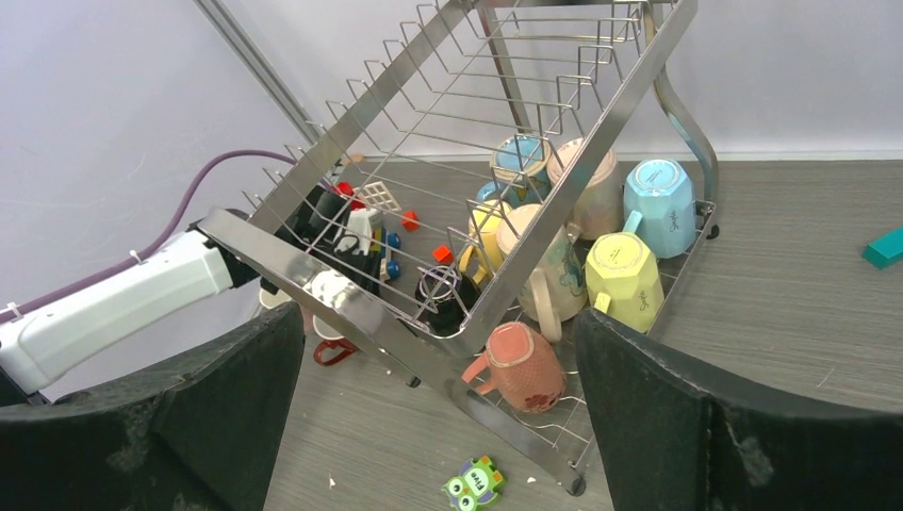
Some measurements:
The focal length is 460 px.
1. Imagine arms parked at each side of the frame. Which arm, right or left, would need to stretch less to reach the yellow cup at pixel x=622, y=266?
Right.
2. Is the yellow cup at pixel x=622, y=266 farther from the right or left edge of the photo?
Left.
